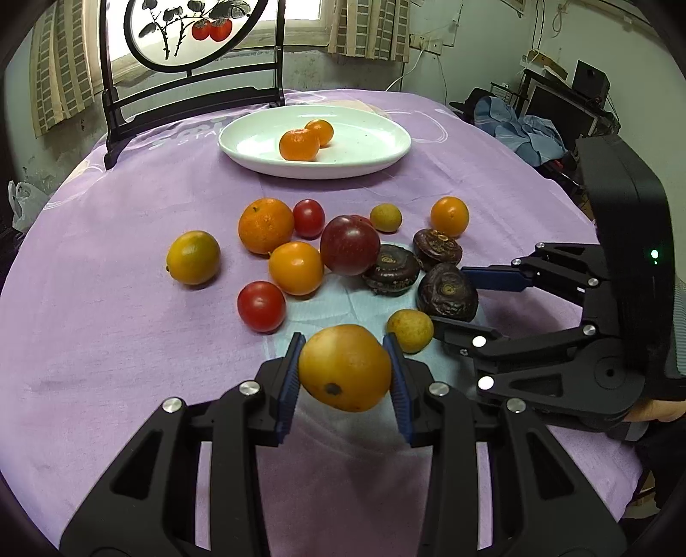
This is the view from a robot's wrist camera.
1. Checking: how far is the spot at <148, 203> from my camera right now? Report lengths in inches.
9.0 in.
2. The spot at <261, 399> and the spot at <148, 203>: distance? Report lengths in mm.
273 mm.
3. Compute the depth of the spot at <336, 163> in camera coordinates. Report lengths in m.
0.231 m.
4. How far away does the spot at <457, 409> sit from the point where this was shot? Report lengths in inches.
2.6 in.
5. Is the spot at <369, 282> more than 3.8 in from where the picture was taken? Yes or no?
Yes.
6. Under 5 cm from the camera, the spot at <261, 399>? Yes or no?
No.
